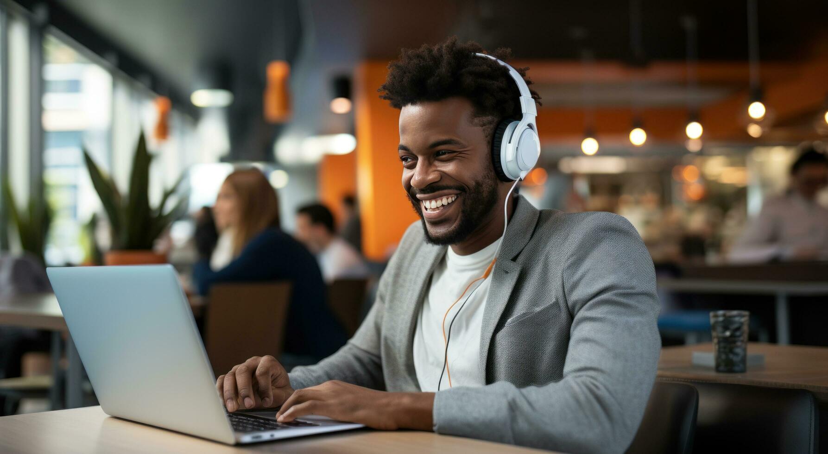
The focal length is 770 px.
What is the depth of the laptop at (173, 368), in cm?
94.0
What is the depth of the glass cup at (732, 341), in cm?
153.9
